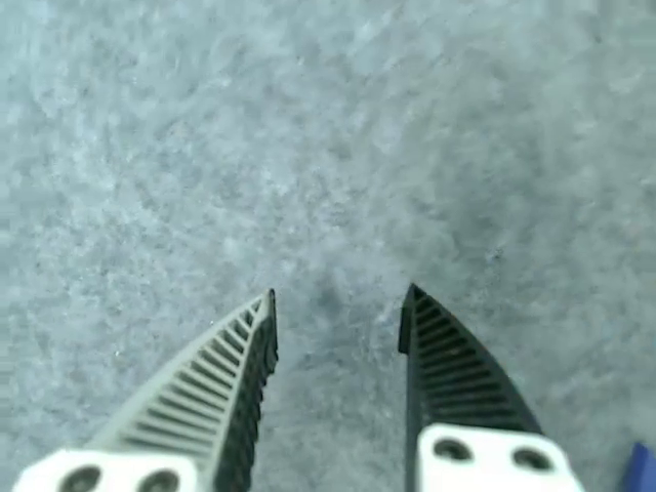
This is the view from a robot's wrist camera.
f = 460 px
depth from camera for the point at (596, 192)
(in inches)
6.6 inches
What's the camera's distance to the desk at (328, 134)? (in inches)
6.1 inches
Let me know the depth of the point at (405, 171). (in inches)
6.3 inches
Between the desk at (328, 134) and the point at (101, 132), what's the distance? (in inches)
2.8 inches
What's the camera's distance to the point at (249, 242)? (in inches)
6.1 inches
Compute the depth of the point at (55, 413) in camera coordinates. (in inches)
6.0 inches
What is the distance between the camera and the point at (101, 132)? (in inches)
5.8 inches
